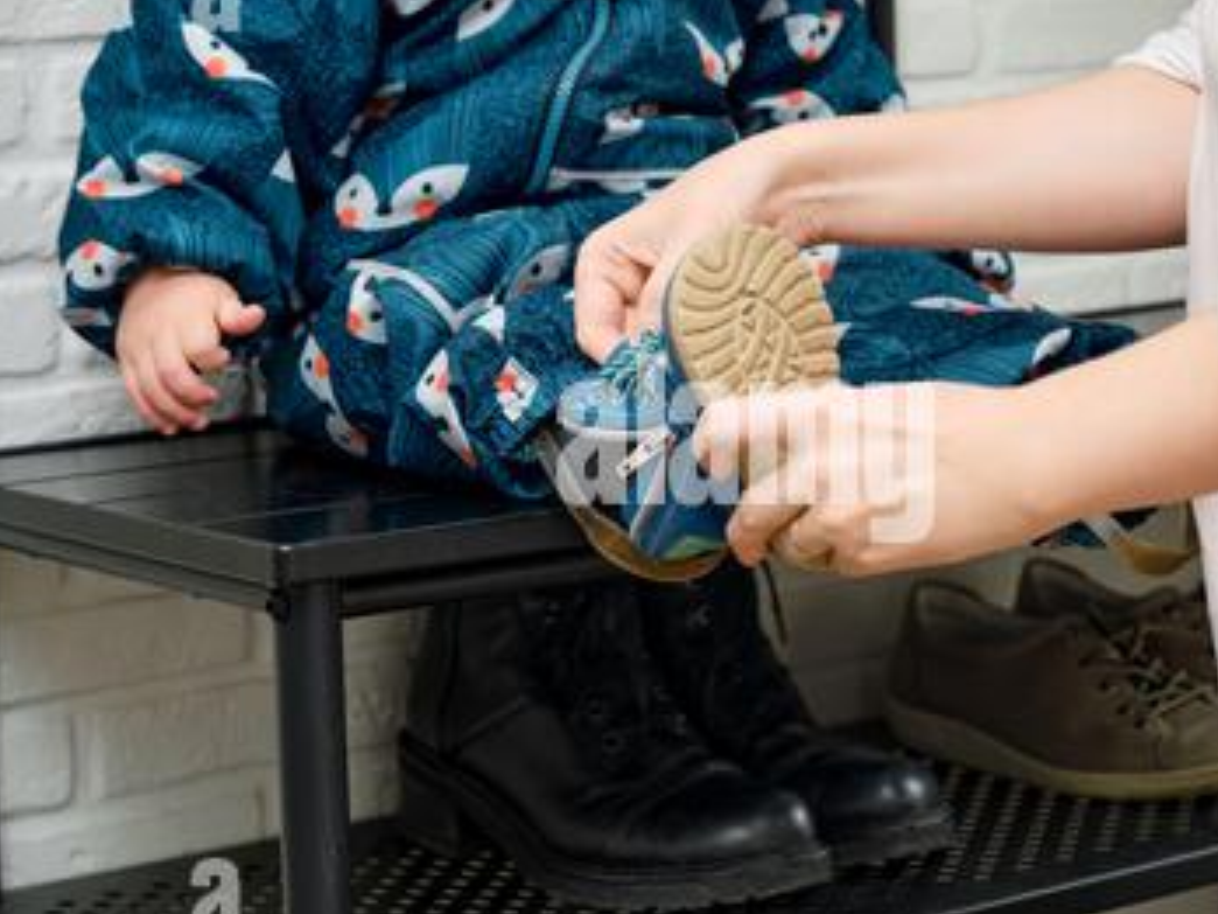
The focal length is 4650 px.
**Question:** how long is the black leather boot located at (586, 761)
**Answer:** ~0.9 feet

